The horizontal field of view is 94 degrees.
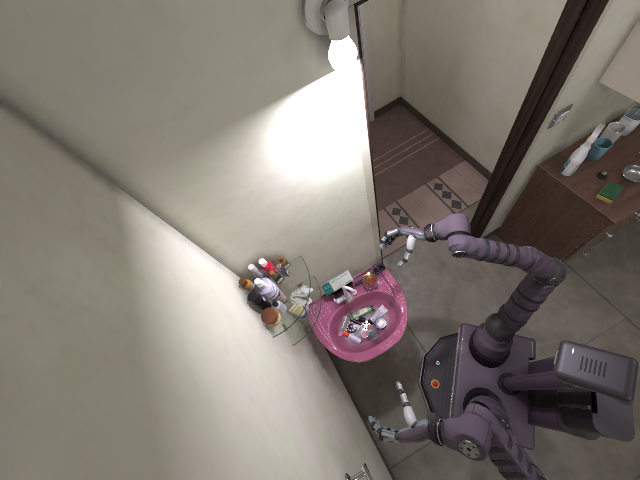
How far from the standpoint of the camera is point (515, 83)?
1.874 meters

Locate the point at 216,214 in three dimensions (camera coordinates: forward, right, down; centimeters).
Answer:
(80.4, -27.7, -6.8)

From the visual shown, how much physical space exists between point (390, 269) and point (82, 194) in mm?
2180

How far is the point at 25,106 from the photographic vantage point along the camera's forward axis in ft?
1.482

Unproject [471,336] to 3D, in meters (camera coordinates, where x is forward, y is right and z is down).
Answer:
(1.406, 0.709, 0.452)

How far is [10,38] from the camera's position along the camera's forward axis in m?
0.393

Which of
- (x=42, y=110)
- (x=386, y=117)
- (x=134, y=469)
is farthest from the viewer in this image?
(x=386, y=117)

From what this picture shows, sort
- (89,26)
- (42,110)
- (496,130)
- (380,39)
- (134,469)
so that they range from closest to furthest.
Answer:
(134,469) < (89,26) < (42,110) < (496,130) < (380,39)

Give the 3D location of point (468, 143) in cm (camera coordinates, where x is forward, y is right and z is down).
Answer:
(257.6, 127.4, -82.8)

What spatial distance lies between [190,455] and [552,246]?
220.9cm

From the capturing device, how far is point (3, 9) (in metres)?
0.372

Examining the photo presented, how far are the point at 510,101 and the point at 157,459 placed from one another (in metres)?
2.468

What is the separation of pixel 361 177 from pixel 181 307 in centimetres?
66.1

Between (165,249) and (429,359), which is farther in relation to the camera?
(429,359)

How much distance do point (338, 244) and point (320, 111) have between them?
646 millimetres

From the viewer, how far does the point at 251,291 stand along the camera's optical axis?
1063 millimetres

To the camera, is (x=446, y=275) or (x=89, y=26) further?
(x=446, y=275)

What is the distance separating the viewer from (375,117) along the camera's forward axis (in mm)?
3193

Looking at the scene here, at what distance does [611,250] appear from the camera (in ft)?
6.983

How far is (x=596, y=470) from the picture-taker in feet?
5.429

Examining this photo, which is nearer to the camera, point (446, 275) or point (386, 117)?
point (446, 275)

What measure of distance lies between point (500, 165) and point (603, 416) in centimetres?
121.5

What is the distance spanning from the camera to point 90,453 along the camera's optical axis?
0.926ft
